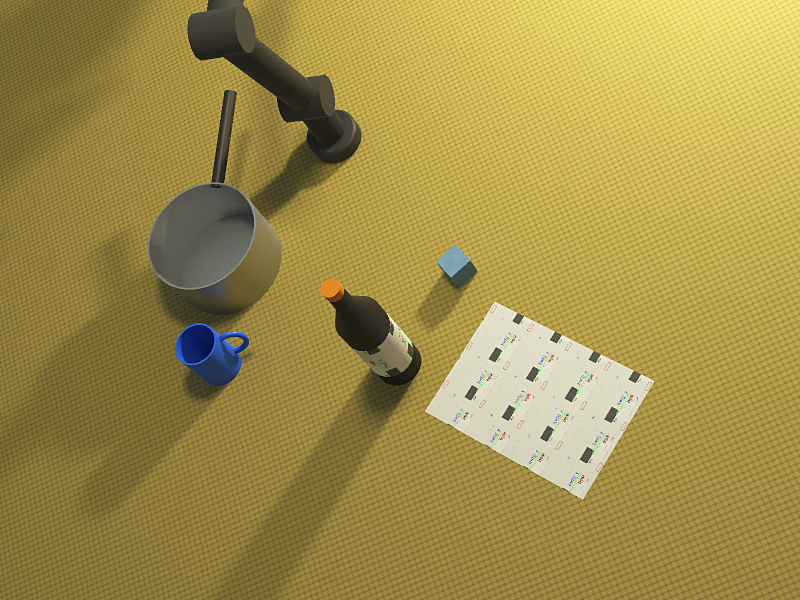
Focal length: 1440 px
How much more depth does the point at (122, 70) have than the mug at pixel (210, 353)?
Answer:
Just about 0.45 metres.
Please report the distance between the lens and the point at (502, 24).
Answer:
2.52 metres.
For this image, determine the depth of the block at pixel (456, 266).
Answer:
About 2.30 metres from the camera.
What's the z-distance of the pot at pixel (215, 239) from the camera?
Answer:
I'd say 2.53 metres.
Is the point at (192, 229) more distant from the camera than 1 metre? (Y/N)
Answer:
Y.
